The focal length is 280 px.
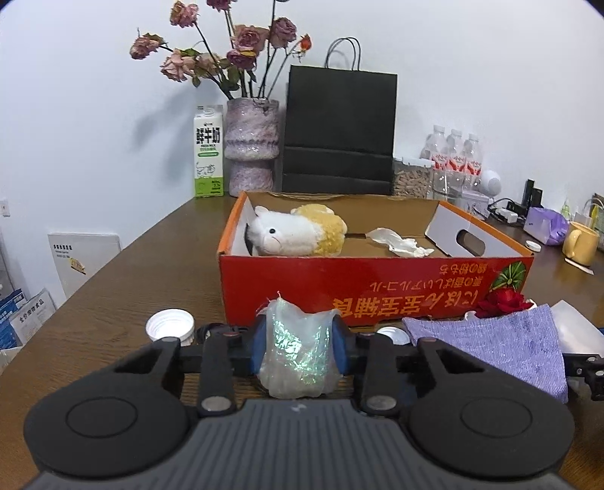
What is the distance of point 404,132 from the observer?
689 mm

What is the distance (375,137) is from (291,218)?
0.387 m

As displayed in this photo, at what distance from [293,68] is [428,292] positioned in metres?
0.569

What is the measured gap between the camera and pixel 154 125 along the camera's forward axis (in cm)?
68.7

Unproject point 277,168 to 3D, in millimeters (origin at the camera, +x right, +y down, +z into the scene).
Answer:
(-56, -211, 687)

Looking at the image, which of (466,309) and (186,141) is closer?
(466,309)

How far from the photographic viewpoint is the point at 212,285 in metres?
0.301

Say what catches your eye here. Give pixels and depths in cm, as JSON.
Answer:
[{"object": "wooden table", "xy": [151, 271], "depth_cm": 31.9}, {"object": "crumpled tissue", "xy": [400, 241], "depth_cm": 37.5}, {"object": "black paper bag", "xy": [340, 132], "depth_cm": 59.7}, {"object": "milk carton", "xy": [208, 150], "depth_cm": 63.0}, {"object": "red cardboard box", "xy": [378, 286], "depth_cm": 22.2}]

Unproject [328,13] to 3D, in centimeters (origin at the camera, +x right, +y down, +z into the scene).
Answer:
(7.7, -64.3, 55.3)

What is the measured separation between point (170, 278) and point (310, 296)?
183 mm

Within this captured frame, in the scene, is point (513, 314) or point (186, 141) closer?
point (513, 314)

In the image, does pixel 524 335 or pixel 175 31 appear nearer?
pixel 524 335

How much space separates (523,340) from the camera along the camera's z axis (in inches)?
6.65

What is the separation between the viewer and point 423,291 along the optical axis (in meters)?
0.230

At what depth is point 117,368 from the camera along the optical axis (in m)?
0.070

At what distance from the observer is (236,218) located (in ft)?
0.936

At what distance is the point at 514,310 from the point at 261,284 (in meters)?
0.234

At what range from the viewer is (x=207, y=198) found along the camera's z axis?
65.3cm
